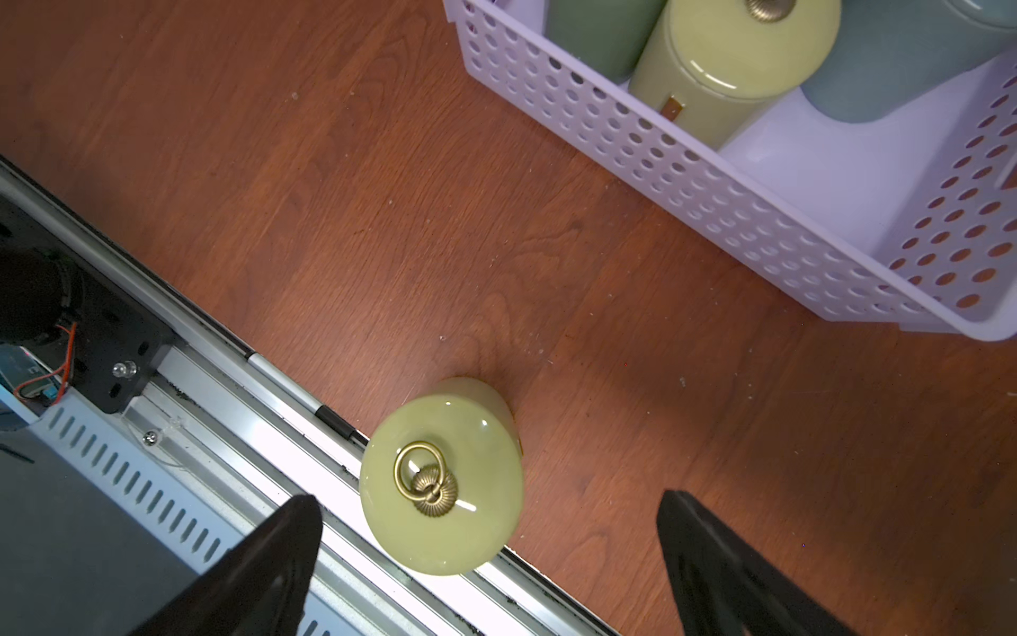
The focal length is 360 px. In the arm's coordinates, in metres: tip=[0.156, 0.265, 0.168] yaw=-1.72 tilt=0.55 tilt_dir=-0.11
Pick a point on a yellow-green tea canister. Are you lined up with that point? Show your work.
Yellow-green tea canister: pixel (440, 478)
Where the gripper would land: (497, 443)
Error right in the picture ≈ -0.025 m
Error up in the picture ≈ -0.012 m
Picture right, in the arm's axes = (cos(yaw), sin(yaw)) = (cos(-1.72), sin(-1.72)) = (-0.149, -0.989)
Picture up, in the arm's axes = (-sin(yaw), cos(yaw)) = (0.989, -0.149)
Move = error right × picture right + error up × picture up = -0.025 × (-0.149, -0.989) + (-0.012) × (0.989, -0.149) = (-0.008, 0.027) m
New position = tip + move = (0.156, 0.265) + (-0.008, 0.027) = (0.148, 0.292) m
Distance to move = √((-0.008)² + 0.027²) = 0.028 m
Lined up (within 0.02 m)? 0.028 ≥ 0.02, so no
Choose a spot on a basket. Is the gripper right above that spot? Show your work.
Basket: pixel (660, 165)
Where the gripper would land: (497, 443)
Error right in the picture ≈ 0.096 m
Error up in the picture ≈ 0.142 m
Picture right, in the arm's axes = (cos(yaw), sin(yaw)) = (cos(-1.72), sin(-1.72)) = (-0.149, -0.989)
Picture up, in the arm's axes = (-sin(yaw), cos(yaw)) = (0.989, -0.149)
Move = error right × picture right + error up × picture up = 0.096 × (-0.149, -0.989) + 0.142 × (0.989, -0.149) = (0.126, -0.116) m
New position = tip + move = (0.156, 0.265) + (0.126, -0.116) = (0.282, 0.149) m
Distance to move = √(0.126² + (-0.116)²) = 0.171 m
Lined up (within 0.02 m)? 0.171 ≥ 0.02, so no
